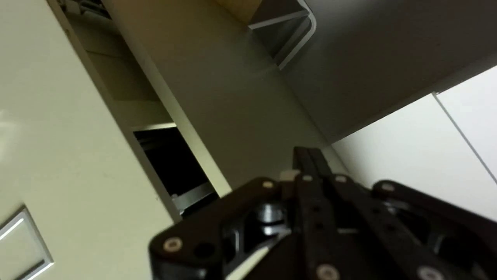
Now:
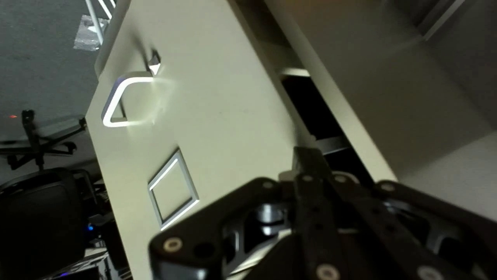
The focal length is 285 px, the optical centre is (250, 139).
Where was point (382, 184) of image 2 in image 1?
on the gripper
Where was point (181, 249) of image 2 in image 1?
on the gripper
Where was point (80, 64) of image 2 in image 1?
out of view
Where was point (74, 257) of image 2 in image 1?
out of view
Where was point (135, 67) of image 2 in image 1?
out of view
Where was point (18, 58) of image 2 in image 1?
out of view
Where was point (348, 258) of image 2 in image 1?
on the gripper
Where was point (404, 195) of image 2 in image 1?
on the gripper
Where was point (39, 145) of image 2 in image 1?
out of view
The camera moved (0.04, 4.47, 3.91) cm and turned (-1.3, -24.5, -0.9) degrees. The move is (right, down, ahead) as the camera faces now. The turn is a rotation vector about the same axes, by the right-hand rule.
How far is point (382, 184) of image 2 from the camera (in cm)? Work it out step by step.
In image 1: it moves with the camera, so can't triangulate
Estimated depth ≈ 12.1 cm
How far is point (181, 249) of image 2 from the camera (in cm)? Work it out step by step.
In image 1: it moves with the camera, so can't triangulate
Estimated depth ≈ 8.4 cm
